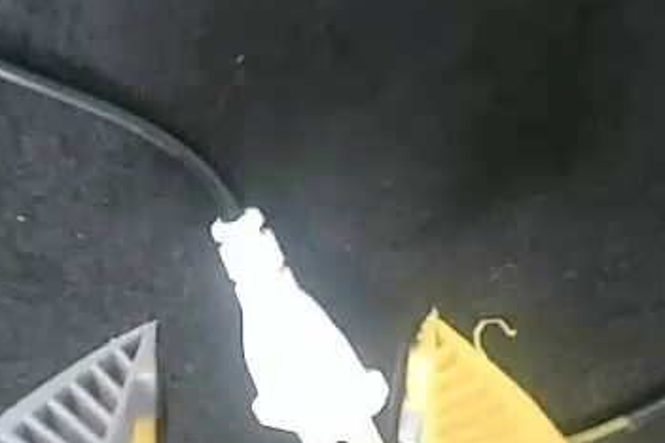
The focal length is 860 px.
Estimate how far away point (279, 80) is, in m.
0.13
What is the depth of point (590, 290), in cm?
15.4
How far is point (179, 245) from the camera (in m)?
0.14
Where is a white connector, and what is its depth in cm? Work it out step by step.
Pixel: (319, 396)
Opposite edges: (254, 384), (335, 324)
Size in the image = √((335 − 254)² + (384 − 324)²) = 101 px
True size ≈ 1.9 cm
Depth = focal length × true size / size in the image = 860 × 1.9 / 101 = 16.2 cm
